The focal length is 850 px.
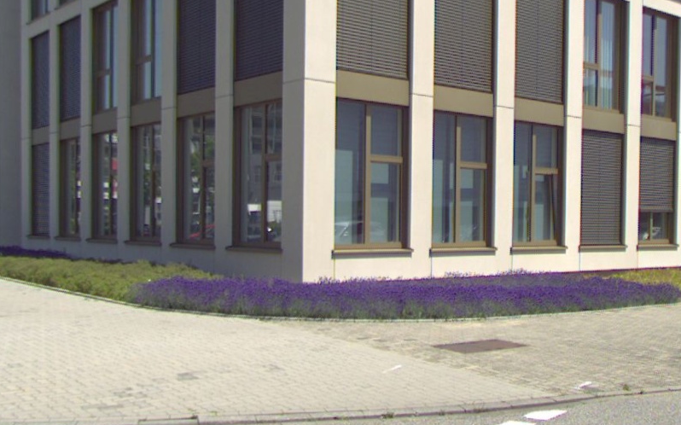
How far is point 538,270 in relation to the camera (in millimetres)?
19964

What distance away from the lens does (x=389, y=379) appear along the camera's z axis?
29.2ft

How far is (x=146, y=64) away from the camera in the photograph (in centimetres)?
2327

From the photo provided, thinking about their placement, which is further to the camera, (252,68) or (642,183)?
(642,183)

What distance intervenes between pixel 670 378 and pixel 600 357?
1.22 meters

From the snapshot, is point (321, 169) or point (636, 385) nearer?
point (636, 385)

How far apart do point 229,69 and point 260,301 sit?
718 centimetres

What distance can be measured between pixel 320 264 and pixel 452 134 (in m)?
5.04

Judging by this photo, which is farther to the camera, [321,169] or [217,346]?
[321,169]

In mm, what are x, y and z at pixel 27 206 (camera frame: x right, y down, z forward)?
(-10727, -199, 29353)

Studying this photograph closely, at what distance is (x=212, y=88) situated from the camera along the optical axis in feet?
64.1

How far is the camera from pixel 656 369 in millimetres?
9806

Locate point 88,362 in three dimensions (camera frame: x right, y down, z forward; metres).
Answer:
(-2.78, 1.59, 9.35)

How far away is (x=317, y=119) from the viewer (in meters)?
16.6

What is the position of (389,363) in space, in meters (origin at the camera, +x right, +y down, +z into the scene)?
(0.56, 1.67, 9.61)

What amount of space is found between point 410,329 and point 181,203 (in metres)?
10.2

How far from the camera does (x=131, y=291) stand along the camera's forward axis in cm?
1440

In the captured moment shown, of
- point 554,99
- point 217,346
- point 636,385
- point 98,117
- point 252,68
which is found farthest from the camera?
point 98,117

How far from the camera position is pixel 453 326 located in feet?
41.4

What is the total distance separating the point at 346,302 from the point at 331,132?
4.72 m

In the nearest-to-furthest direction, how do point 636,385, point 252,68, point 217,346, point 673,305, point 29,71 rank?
point 636,385, point 217,346, point 673,305, point 252,68, point 29,71

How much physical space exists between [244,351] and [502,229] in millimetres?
10975

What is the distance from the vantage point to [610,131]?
75.1ft
